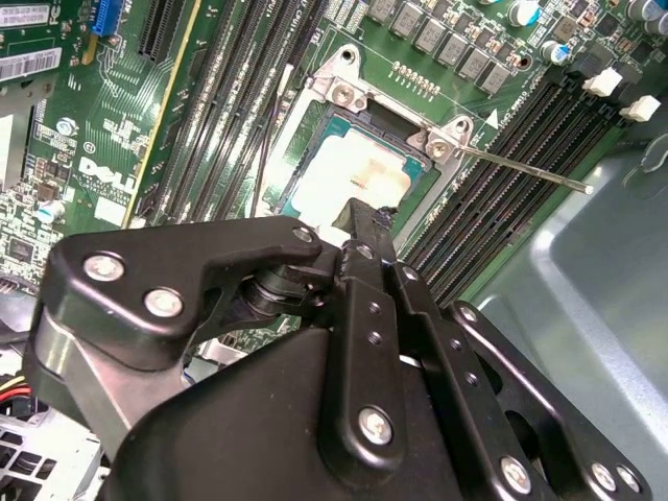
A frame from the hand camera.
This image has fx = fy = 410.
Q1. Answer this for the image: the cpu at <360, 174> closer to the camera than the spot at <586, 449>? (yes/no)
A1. no

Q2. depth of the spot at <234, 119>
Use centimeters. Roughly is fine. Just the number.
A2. 17

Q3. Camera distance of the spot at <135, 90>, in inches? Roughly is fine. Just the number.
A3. 7

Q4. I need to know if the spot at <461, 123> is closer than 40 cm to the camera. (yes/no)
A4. yes

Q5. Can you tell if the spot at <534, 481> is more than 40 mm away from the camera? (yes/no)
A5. yes

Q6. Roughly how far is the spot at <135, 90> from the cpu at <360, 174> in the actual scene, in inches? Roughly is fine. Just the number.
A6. 4

